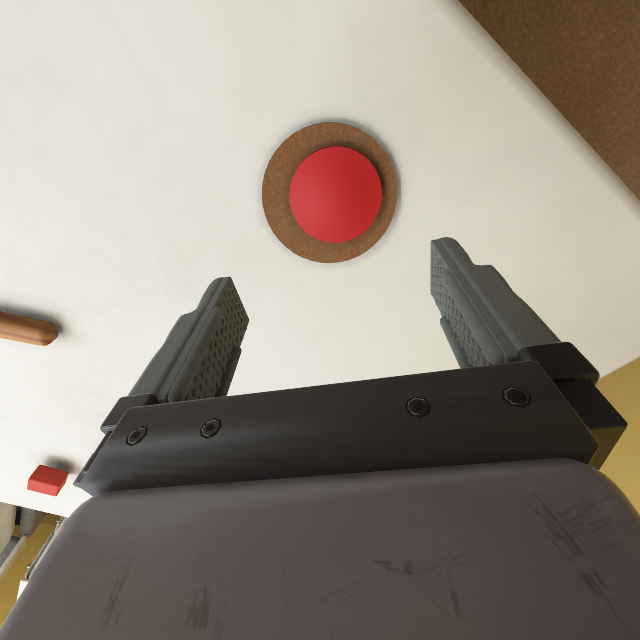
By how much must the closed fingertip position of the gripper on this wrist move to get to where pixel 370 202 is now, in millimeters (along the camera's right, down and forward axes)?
(38, -84, 115)

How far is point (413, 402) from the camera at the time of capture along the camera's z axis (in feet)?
0.20

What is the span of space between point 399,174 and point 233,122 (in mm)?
142

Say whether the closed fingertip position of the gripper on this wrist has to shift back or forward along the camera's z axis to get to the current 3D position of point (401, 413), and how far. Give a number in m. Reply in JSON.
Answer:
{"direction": "back", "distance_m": 0.093}

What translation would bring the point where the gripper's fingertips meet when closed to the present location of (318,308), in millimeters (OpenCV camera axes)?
(-7, 5, 199)

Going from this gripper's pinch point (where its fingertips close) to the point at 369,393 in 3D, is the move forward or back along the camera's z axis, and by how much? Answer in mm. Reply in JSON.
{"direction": "back", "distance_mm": 88}

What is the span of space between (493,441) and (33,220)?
41.1 centimetres

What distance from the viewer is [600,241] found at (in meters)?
0.29

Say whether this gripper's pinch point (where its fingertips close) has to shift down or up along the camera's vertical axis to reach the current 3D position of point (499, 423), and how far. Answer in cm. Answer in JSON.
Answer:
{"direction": "down", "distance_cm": 3.6}

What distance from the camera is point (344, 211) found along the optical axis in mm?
269

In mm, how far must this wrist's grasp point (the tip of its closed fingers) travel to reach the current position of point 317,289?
185

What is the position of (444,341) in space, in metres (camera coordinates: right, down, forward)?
(0.151, 0.026, 0.375)

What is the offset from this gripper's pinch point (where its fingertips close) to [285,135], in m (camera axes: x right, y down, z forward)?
(-0.033, -0.132, 0.097)

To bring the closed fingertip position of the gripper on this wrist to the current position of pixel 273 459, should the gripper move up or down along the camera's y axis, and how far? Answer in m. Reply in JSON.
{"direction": "down", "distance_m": 0.044}

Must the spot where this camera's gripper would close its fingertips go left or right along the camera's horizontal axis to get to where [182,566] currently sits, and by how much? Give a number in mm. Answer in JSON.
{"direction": "left", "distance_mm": 26}

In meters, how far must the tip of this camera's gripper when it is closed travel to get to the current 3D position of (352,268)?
0.17

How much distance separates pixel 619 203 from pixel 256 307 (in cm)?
35.9

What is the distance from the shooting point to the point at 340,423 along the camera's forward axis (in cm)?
6.0

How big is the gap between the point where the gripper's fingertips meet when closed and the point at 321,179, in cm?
14.3

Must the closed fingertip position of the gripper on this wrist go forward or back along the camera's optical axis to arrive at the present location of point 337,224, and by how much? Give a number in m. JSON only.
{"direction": "forward", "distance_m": 0.126}
